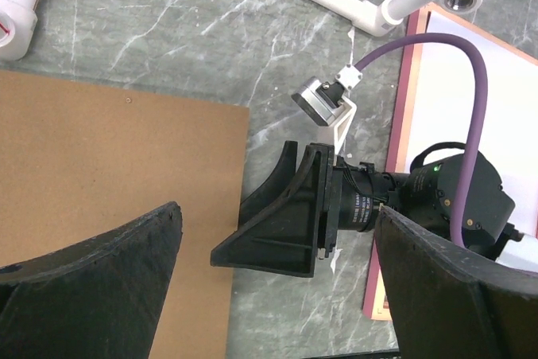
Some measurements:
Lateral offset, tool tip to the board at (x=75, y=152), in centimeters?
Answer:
20 cm to the left, roughly.
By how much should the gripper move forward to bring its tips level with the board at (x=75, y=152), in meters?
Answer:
Roughly 0.14 m ahead of the tips.
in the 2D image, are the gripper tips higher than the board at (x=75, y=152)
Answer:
No.
